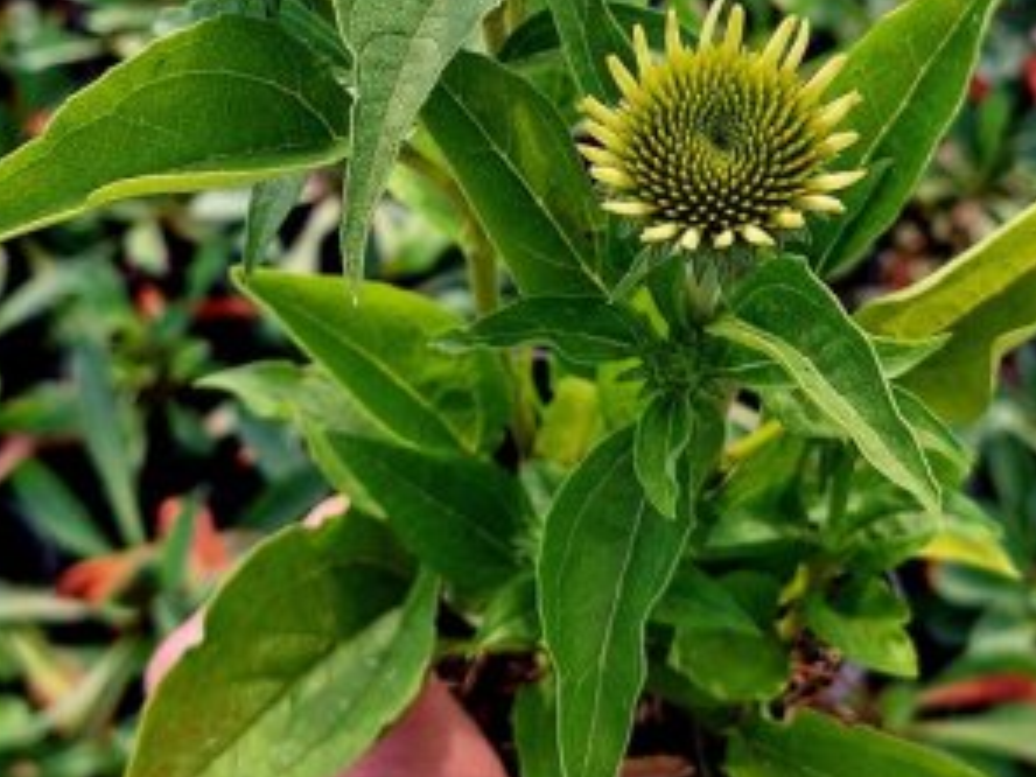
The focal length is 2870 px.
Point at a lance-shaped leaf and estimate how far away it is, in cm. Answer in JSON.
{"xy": [596, 642], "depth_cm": 38.0}
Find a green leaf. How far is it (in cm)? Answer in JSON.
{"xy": [141, 141], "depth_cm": 36.3}
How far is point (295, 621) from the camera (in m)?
0.448
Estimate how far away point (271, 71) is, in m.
0.376
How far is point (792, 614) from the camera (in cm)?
45.1
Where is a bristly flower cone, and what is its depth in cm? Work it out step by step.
Position in the image: (719, 138)
Edge pixels: (582, 148), (855, 134)
Size in the image = sqrt((855 - 582)^2 + (148 - 134)^2) = 273 px
Actual size ≈ 3.6 cm
Depth = focal length * actual size / size in the image = 2870 * 3.6 / 273 = 37.8 cm
